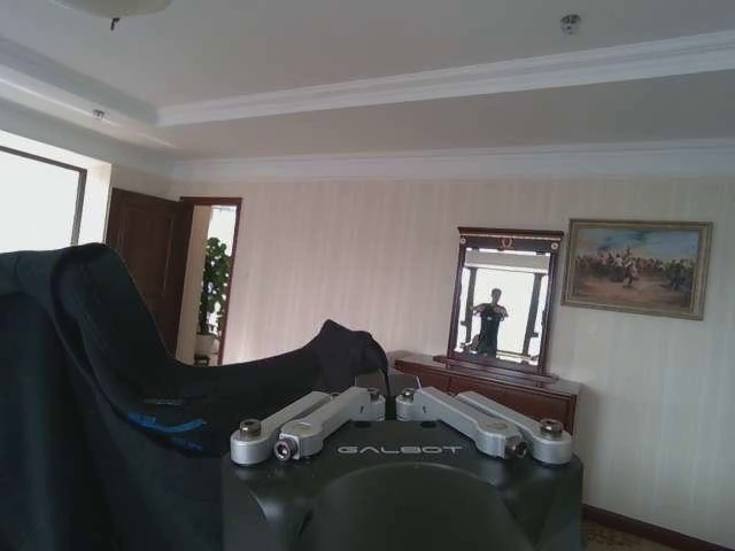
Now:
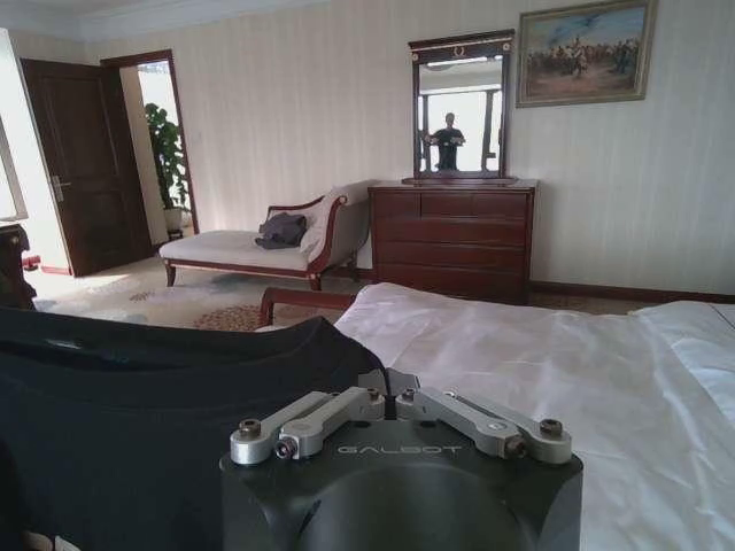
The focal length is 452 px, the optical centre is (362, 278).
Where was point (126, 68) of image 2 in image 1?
[200, 206]
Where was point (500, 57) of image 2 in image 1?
[547, 255]
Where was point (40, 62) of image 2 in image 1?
[129, 192]
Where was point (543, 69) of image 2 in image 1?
[592, 272]
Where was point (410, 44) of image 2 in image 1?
[459, 228]
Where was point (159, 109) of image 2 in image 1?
[220, 243]
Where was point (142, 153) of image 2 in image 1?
[192, 279]
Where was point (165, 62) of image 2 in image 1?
[234, 207]
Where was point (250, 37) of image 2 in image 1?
[313, 198]
